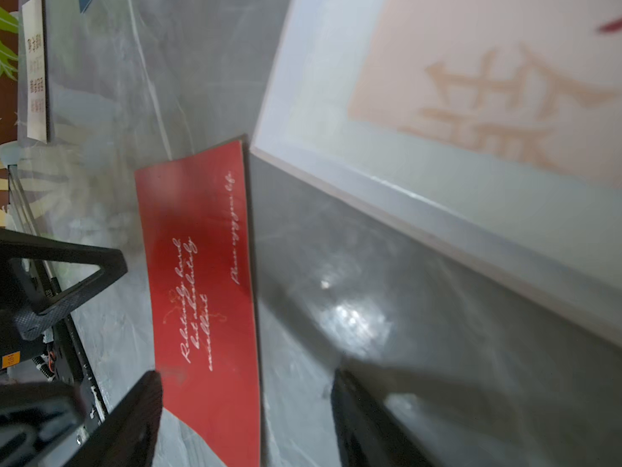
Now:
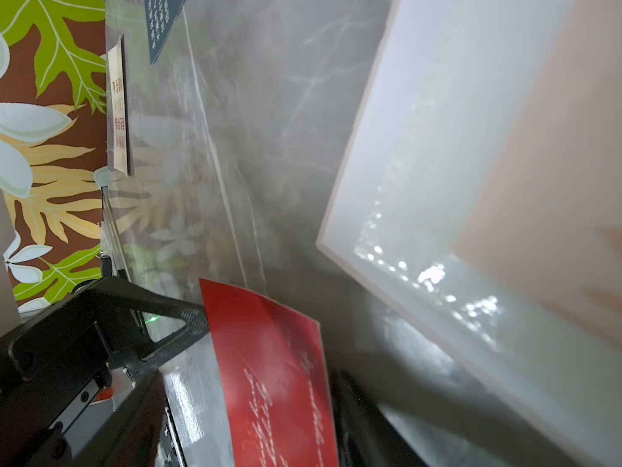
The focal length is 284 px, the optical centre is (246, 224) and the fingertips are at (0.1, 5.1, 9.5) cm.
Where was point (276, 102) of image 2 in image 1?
[215, 33]
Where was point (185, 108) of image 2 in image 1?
[121, 54]
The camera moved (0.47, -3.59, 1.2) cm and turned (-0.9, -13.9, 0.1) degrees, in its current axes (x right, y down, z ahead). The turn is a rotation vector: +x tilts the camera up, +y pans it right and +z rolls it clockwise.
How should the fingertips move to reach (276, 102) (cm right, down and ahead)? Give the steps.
In image 1: (215, 33)
Lens distortion: small, but non-square pixels can throw off triangulation
Depth by eye ~ 11.0 cm
Right of the camera ~ 1.2 cm
Down from the camera ~ -4.4 cm
Offset = (right, down, depth) - fingertips = (1.2, -4.4, 11.0) - (0.1, 5.1, 9.5) = (1.1, -9.5, 1.5) cm
Between the fingers? no
